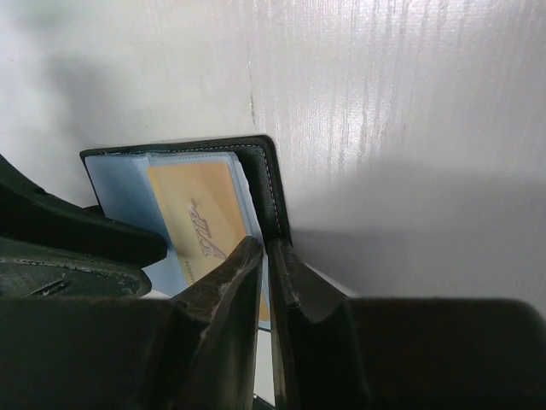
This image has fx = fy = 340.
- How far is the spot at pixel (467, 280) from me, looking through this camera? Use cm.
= 10.9
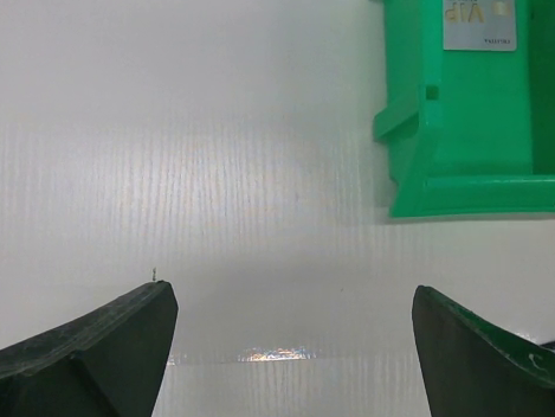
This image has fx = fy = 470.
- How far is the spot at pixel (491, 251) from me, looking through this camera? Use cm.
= 29.1
